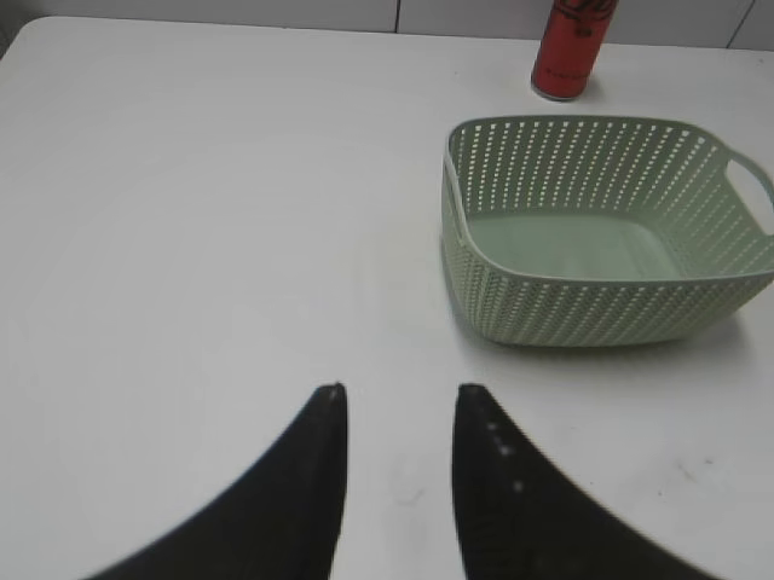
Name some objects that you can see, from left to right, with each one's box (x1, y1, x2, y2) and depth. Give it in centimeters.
green plastic basket: [443, 116, 774, 347], 48.6 cm
red can: [532, 0, 618, 100], 57.3 cm

